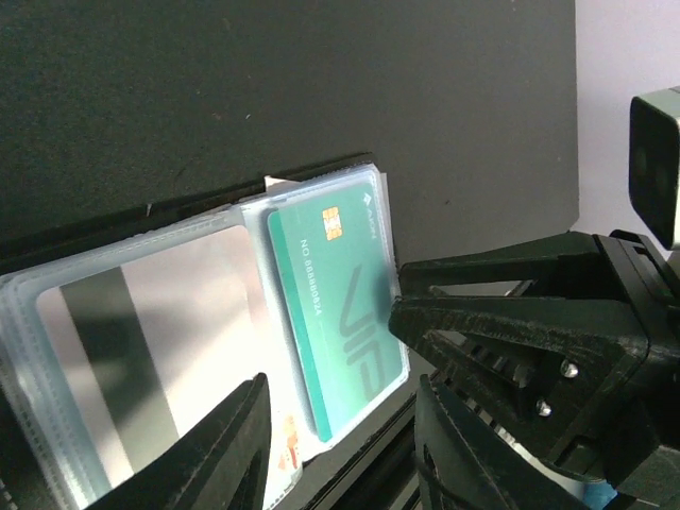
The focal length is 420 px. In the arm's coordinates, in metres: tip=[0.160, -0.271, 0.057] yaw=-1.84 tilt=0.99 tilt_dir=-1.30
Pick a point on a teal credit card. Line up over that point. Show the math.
Teal credit card: at (326, 236)
Where the gripper would land: (230, 371)
Error right in the picture ≈ 0.037 m
Error up in the picture ≈ 0.040 m
Picture right, in the arm's axes = (cos(yaw), sin(yaw)) = (cos(-1.84), sin(-1.84)) = (-0.266, -0.964)
Picture up, in the arm's axes = (-sin(yaw), cos(yaw)) = (0.964, -0.266)
Move = error right × picture right + error up × picture up = 0.037 × (-0.266, -0.964) + 0.040 × (0.964, -0.266) = (0.029, -0.046) m
New position = tip + move = (0.160, -0.271) + (0.029, -0.046) = (0.189, -0.317) m
Distance to move = √(0.029² + (-0.046)²) = 0.054 m
Lined up already (within 0.02 m)? 0.054 ≥ 0.02, so no
